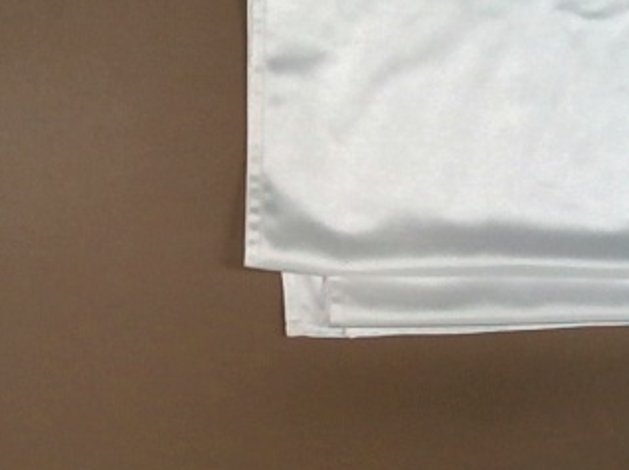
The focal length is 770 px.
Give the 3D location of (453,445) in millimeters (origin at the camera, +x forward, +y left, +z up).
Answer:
(601, -105, -161)

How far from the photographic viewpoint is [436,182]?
58.5 cm

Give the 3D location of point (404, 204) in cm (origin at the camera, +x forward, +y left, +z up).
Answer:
(58.2, -6.5, 2.2)

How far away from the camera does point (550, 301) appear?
0.596 metres

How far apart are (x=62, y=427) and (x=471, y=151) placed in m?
0.373

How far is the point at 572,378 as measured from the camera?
60.8 cm

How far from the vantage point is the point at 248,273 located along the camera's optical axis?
0.578 meters

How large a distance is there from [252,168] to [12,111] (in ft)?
0.606

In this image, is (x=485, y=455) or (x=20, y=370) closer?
(x=20, y=370)

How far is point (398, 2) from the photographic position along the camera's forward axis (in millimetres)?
577

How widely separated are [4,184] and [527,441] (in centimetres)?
44.3

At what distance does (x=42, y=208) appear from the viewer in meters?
0.558

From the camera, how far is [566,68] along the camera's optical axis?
0.593m

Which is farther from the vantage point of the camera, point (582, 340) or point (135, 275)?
point (582, 340)

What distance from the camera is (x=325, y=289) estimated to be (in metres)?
0.577

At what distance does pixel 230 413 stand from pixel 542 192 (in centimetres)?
28.7

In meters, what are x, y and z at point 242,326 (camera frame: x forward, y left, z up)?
(0.579, 0.056, -0.070)

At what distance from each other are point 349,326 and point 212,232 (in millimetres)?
124

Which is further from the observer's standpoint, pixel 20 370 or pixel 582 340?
pixel 582 340

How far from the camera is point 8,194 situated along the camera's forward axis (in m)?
0.555

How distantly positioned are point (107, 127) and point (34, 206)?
81 millimetres
